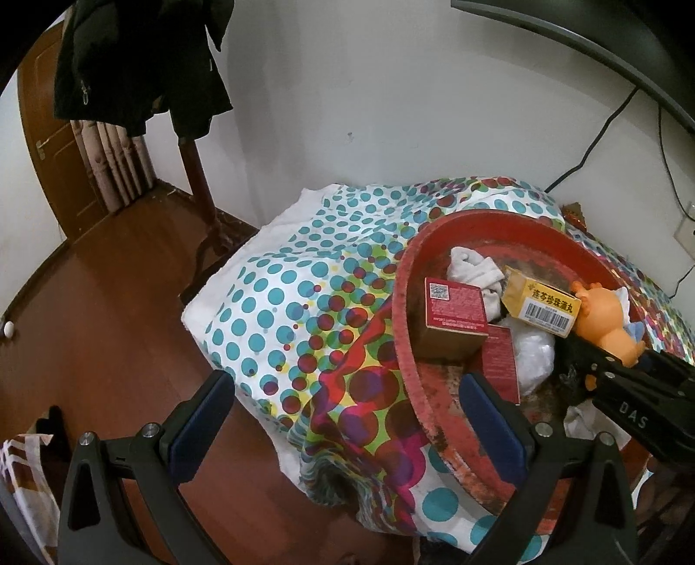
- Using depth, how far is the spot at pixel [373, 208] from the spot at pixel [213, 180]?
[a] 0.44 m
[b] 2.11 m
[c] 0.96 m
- c
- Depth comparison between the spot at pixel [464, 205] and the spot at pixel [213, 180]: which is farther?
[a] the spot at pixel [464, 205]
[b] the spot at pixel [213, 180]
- b
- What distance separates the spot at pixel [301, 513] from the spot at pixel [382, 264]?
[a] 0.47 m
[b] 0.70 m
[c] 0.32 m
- b
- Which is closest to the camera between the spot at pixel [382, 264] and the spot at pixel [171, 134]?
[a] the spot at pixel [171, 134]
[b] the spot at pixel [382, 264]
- b
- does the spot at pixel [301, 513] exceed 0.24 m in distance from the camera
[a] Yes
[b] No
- a
